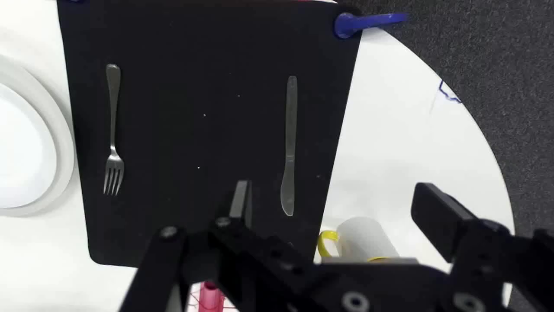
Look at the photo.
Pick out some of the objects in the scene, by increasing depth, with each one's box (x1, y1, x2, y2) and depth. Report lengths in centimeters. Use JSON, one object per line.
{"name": "white plate", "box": [0, 55, 74, 216], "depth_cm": 36.1}
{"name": "black placemat", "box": [58, 0, 359, 266], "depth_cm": 40.2}
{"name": "white plate", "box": [0, 84, 56, 208], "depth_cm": 40.9}
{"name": "silver fork", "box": [103, 64, 124, 195], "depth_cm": 42.6}
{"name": "white mug", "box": [317, 217, 399, 262], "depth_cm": 43.0}
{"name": "silver knife", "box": [280, 76, 298, 216], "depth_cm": 44.9}

